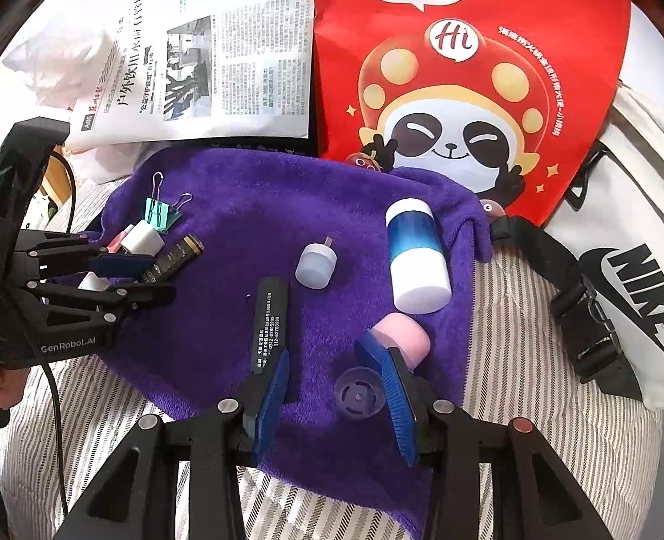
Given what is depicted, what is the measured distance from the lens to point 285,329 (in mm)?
157

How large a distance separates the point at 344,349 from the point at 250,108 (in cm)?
20.7

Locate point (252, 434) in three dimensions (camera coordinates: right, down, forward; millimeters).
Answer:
(-22, 45, 64)

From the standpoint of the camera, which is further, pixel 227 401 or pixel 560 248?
pixel 560 248

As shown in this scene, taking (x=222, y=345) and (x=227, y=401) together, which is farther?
(x=222, y=345)

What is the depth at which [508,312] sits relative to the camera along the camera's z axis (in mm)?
178

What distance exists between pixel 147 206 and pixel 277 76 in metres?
0.172

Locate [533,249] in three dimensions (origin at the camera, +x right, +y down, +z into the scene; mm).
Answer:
(176, -20, 193)

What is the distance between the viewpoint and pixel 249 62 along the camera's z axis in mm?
172

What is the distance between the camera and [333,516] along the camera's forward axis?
0.339ft

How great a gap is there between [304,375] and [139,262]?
151 millimetres

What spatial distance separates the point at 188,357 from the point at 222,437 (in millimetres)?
116

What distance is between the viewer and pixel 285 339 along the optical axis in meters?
0.155

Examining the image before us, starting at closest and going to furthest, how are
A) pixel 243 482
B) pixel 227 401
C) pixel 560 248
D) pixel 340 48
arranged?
pixel 227 401, pixel 243 482, pixel 340 48, pixel 560 248

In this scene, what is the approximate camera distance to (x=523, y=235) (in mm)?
194

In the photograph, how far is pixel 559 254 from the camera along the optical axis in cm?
18.0

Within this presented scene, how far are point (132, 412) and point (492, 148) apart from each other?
0.324 meters

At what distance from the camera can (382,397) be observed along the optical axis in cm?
13.4

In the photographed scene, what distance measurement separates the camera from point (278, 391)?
92 mm

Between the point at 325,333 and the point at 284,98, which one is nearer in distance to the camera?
the point at 325,333

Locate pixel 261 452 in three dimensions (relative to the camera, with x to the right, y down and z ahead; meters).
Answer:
(-0.020, 0.050, 0.062)

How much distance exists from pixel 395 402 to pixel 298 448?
73 mm

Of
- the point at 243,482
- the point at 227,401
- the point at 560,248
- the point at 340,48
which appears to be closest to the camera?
the point at 227,401
